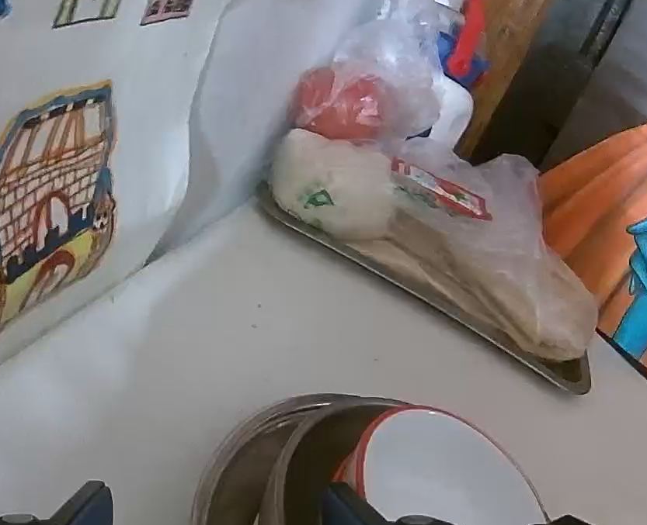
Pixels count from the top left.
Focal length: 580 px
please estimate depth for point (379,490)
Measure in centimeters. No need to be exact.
18

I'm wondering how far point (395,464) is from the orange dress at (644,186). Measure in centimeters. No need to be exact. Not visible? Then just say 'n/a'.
74

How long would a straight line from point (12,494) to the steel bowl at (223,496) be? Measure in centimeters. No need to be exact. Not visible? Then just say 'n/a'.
8

